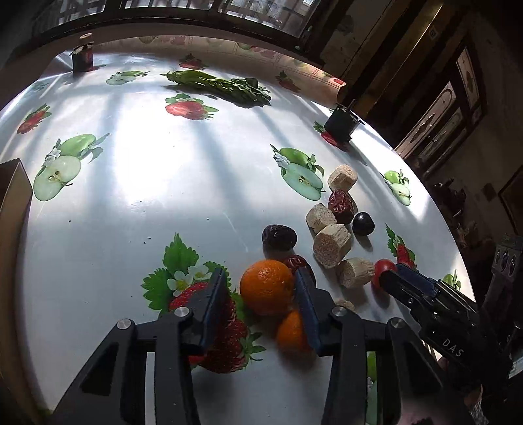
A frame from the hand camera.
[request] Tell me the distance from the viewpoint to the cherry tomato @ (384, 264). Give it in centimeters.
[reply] 17.4 centimeters.
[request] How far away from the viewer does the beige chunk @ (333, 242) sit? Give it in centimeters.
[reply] 15.0 centimeters.
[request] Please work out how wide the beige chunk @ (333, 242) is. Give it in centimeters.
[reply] 3.6 centimeters.
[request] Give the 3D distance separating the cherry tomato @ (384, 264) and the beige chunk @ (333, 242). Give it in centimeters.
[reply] 7.8 centimeters.
